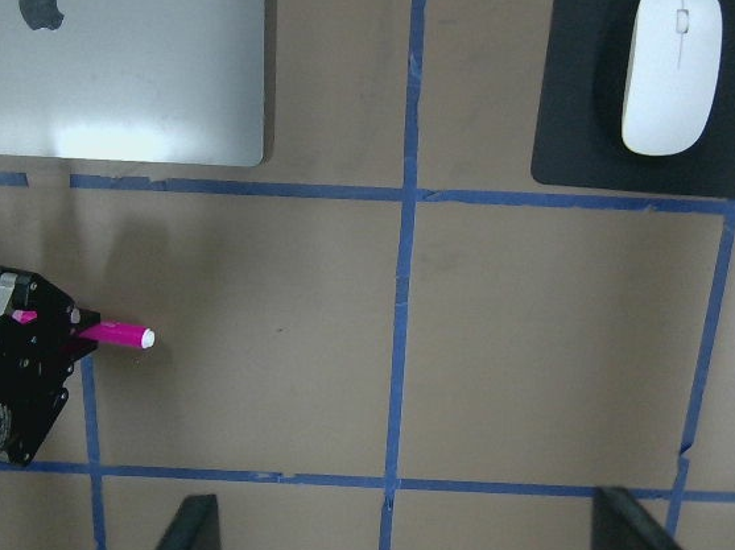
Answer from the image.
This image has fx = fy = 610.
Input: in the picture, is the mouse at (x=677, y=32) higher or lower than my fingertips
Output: In the picture, the mouse at (x=677, y=32) appears higher than the fingertips.
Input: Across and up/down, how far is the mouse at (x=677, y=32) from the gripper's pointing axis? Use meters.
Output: It's 0.197 m right and 0.200 m up in the gripper's frame.
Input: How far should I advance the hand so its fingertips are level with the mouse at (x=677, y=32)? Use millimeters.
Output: 255 mm or so.
